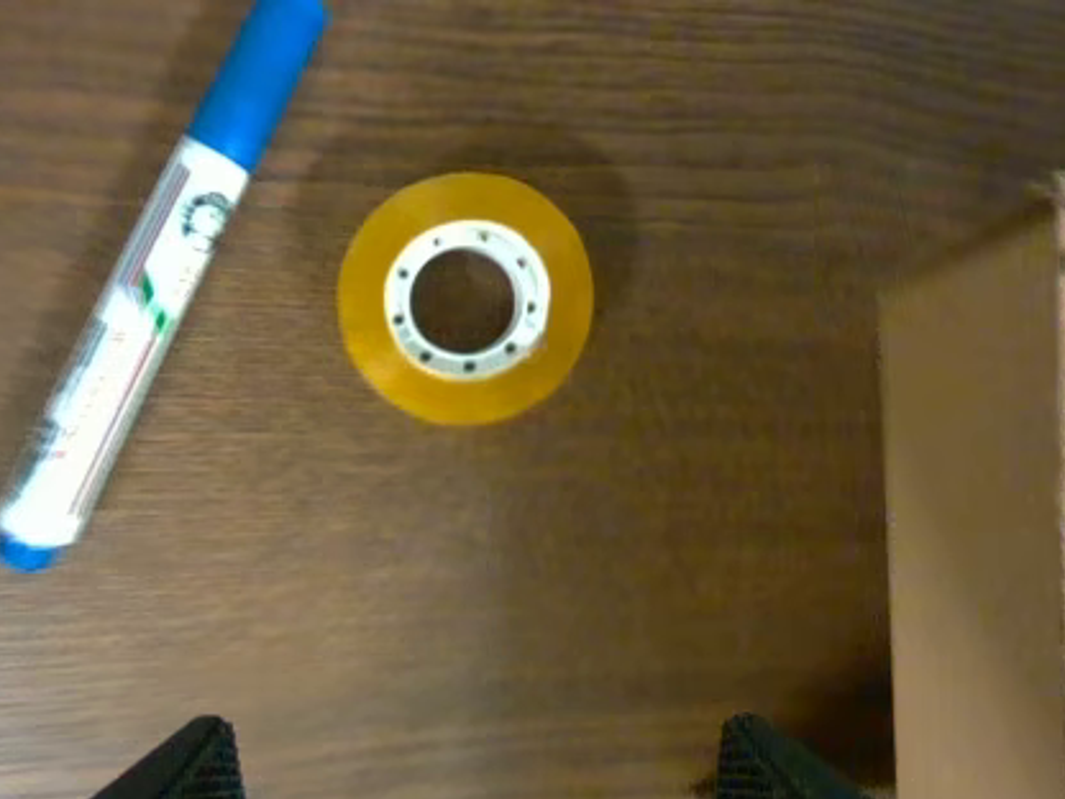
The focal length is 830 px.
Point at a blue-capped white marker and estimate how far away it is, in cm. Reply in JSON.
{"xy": [57, 485], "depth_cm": 18.1}
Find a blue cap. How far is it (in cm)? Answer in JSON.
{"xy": [244, 103], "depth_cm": 17.6}
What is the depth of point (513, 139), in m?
0.20
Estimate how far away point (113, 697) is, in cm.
20.7
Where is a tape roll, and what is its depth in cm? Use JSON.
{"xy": [477, 213], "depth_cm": 18.2}
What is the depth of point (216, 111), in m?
0.17
